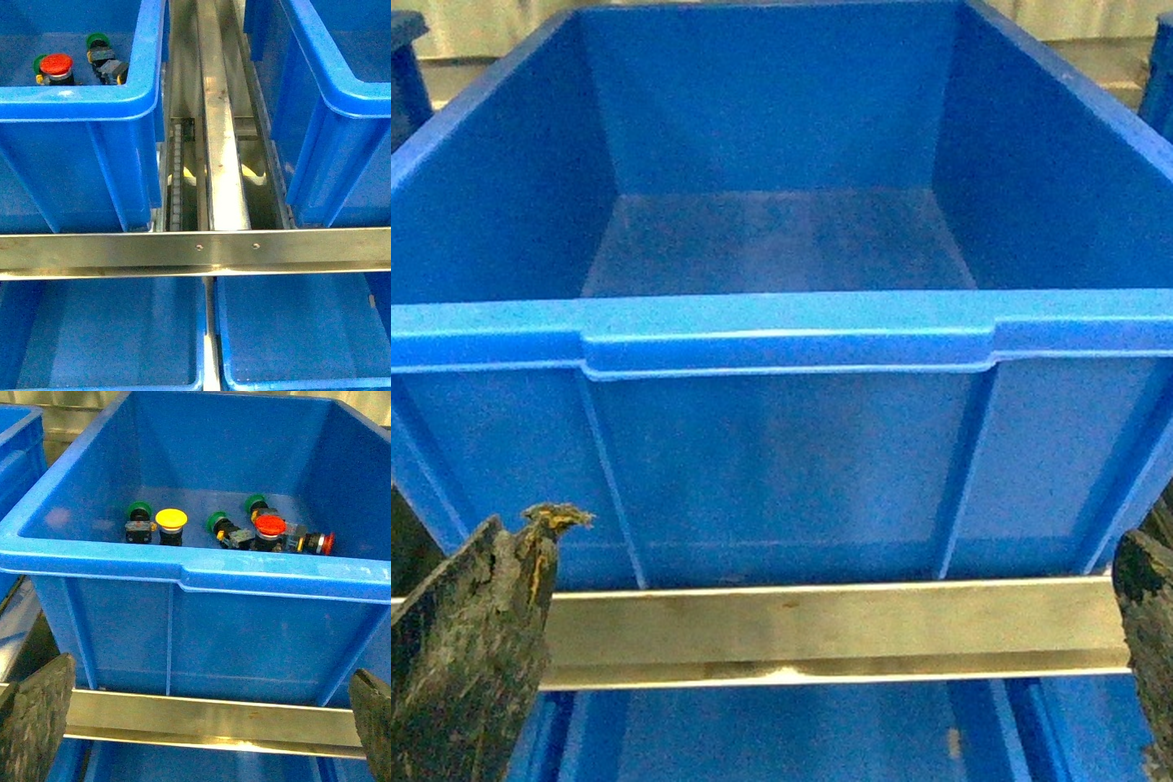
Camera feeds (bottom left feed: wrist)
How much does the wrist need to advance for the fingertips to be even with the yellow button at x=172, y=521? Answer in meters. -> 0.342 meters
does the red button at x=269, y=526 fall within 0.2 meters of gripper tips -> No
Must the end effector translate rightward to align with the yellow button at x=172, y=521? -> No
